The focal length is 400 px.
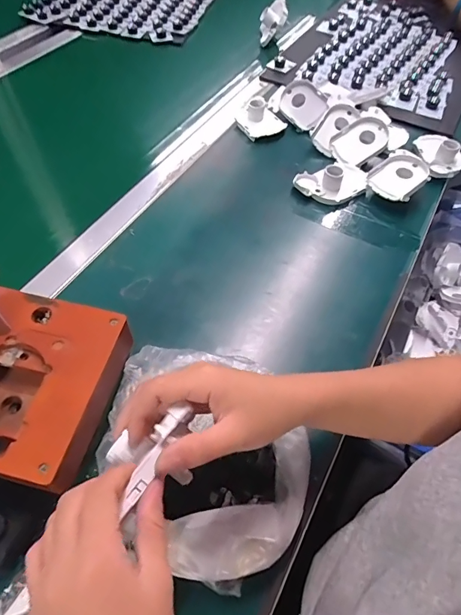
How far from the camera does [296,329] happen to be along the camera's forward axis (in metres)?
0.449

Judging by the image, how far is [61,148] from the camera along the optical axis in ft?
3.084

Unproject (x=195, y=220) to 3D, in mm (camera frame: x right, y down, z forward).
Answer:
(-47, -118, 541)

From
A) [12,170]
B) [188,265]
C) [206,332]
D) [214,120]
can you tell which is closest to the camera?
[206,332]

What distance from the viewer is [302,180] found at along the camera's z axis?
56.4 centimetres

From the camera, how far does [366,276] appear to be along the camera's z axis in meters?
0.495

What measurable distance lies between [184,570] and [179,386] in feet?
0.475

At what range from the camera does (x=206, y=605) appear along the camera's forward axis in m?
0.296

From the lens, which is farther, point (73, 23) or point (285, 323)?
point (73, 23)

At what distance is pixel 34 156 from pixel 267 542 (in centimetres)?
92.7

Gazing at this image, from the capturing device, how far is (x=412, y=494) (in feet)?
0.885

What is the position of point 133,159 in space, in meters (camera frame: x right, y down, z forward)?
(-0.245, -0.376, 1.009)

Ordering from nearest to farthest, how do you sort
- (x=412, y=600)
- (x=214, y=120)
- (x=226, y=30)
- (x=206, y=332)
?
(x=412, y=600) < (x=206, y=332) < (x=214, y=120) < (x=226, y=30)

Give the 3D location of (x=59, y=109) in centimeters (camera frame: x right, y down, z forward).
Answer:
(-38.0, -43.9, 88.6)

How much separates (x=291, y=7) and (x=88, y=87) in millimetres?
767

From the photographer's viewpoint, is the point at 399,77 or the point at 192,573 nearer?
the point at 192,573

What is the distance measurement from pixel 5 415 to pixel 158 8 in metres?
0.883

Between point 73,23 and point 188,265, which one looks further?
point 73,23

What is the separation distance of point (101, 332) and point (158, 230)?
0.685 feet

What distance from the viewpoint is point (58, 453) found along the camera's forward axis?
303 millimetres

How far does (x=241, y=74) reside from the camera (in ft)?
2.557

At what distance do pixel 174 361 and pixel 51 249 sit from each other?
0.861 m

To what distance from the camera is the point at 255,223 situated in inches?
21.35
